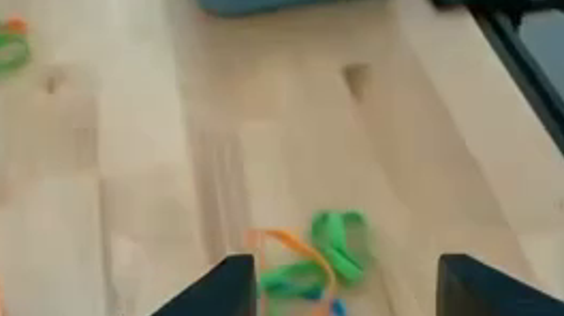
- point (28, 242) depth (centimeters): 33
- point (75, 308) depth (centimeters): 30
- point (131, 171) depth (centimeters): 36
- point (342, 69) depth (centimeters): 40
- point (161, 314) depth (centimeters): 8
- point (513, 35) depth (centimeters): 42
